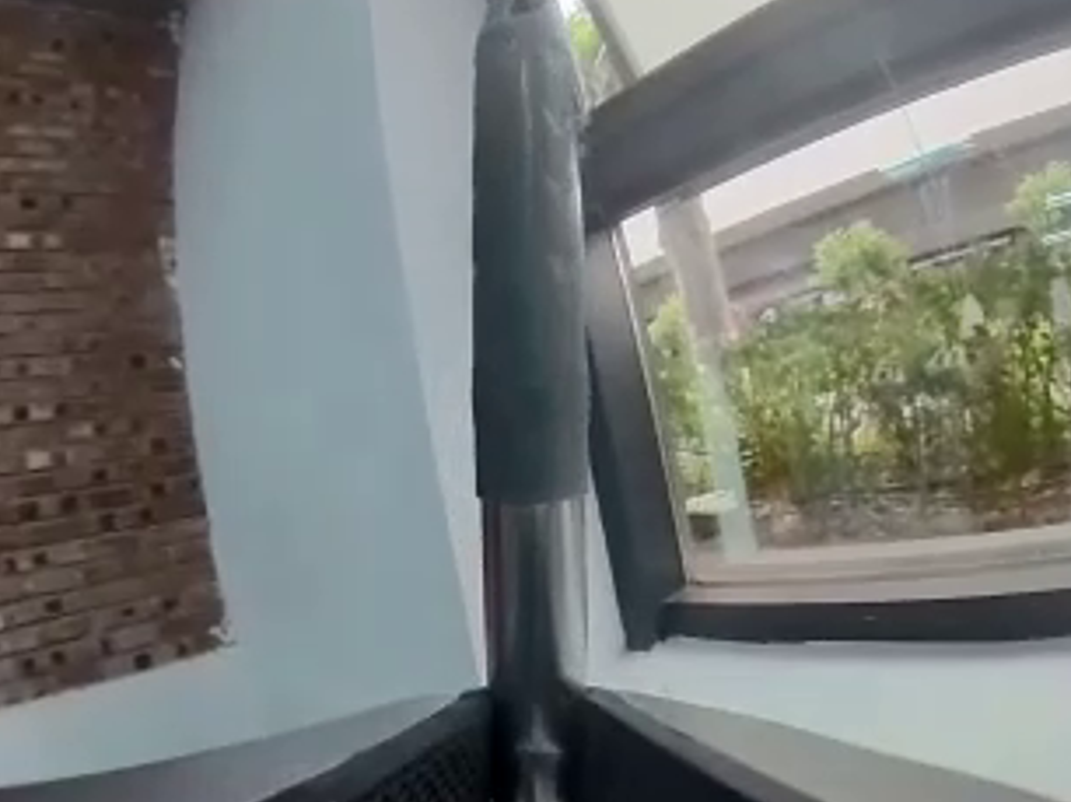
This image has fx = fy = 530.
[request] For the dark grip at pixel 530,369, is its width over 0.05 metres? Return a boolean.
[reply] false
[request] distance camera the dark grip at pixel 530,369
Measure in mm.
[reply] Estimated at 103 millimetres.
